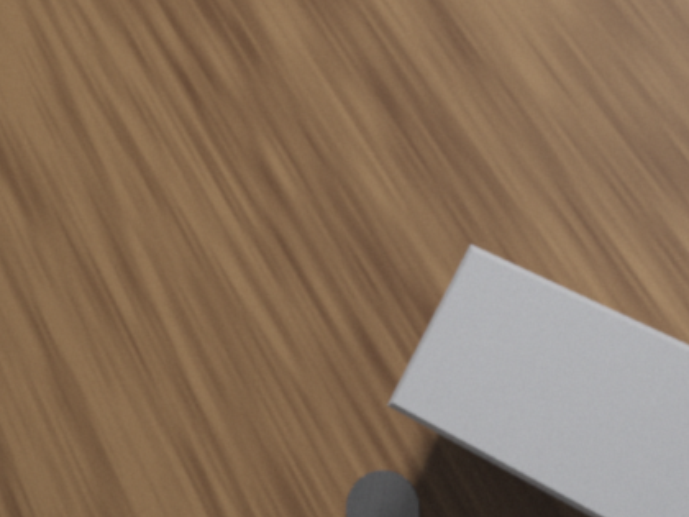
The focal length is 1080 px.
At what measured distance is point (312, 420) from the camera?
348 millimetres

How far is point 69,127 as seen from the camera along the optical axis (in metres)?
0.403

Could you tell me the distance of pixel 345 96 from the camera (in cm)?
37.1

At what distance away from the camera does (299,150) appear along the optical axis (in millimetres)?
371

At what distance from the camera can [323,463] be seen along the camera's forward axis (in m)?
0.343

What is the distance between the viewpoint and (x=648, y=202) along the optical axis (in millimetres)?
331

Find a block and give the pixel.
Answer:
(635, 429)

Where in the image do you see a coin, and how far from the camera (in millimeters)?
[383, 509], 332 millimeters

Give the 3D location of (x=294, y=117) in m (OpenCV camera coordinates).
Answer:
(-0.017, -0.049, 0.375)

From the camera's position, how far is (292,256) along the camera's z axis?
14.29 inches

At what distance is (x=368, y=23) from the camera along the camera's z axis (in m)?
0.375
